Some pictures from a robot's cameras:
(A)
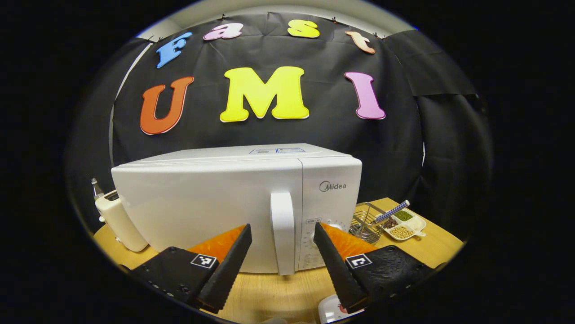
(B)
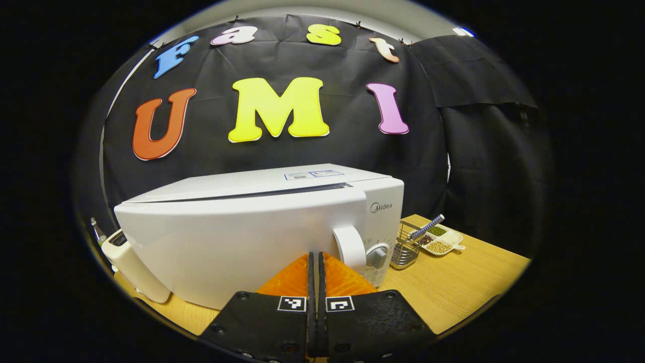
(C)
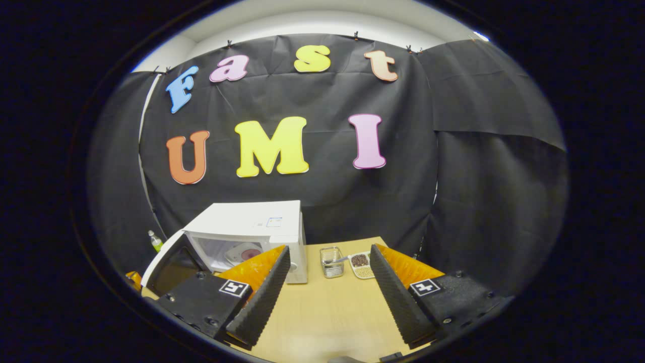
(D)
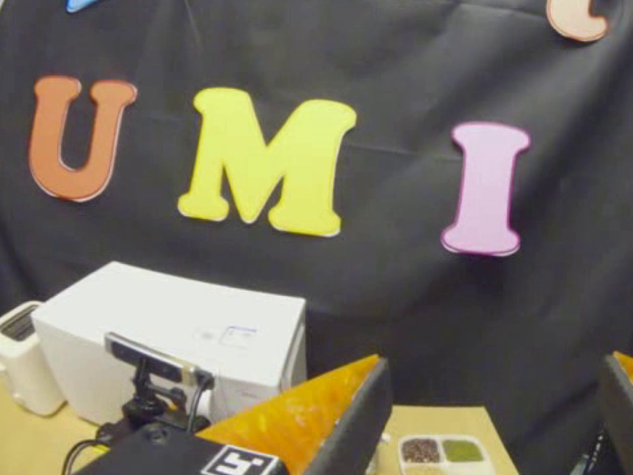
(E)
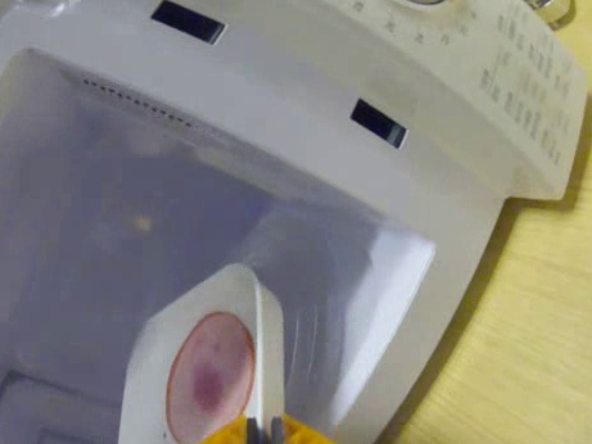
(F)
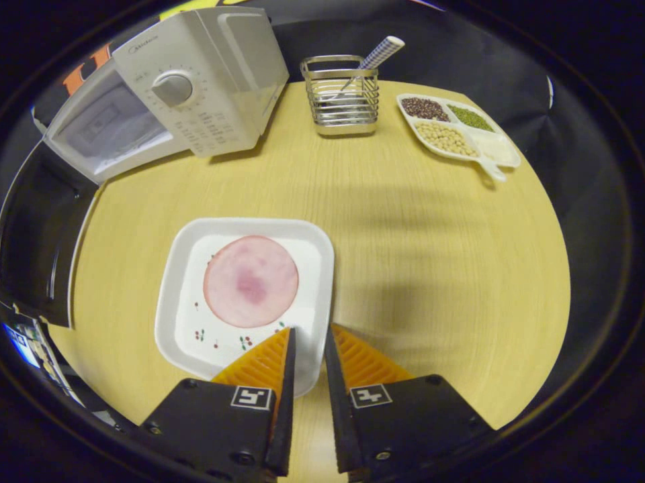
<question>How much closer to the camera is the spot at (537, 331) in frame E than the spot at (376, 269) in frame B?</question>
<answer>3.7 centimeters.</answer>
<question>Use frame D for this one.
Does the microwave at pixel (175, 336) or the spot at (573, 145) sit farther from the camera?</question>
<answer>The spot at (573, 145).</answer>
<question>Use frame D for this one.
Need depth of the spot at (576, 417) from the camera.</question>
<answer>93.5 centimeters.</answer>
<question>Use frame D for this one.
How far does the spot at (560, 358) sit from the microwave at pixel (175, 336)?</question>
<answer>86.2 centimeters.</answer>
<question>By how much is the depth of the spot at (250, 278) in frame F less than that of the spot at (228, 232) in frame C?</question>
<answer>24.1 centimeters.</answer>
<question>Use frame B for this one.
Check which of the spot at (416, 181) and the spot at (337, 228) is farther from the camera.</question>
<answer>The spot at (416, 181).</answer>
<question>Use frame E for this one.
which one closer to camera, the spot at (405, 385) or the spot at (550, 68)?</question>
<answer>The spot at (550, 68).</answer>
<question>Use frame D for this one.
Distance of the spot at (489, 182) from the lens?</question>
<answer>81.3 centimeters.</answer>
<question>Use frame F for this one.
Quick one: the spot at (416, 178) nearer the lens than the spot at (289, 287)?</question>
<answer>No.</answer>
